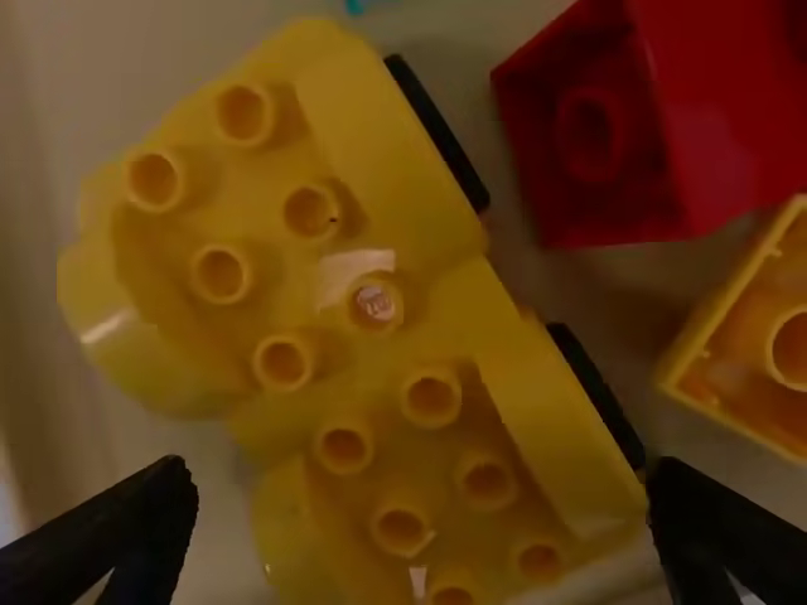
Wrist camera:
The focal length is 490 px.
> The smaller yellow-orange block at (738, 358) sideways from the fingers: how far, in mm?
50 mm right
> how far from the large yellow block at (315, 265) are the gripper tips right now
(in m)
about 0.050 m
